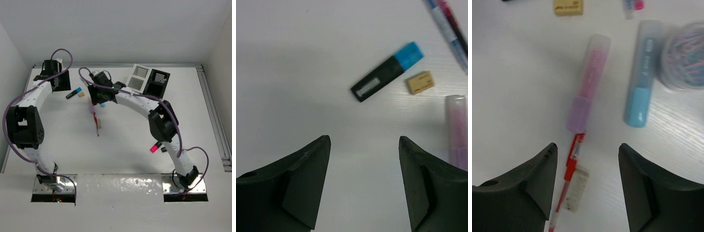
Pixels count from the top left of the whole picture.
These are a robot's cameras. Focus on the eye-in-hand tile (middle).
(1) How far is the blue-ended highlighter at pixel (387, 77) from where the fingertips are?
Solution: From the end effector fingertips to the blue-ended highlighter at pixel (387, 77) it is 5 in.
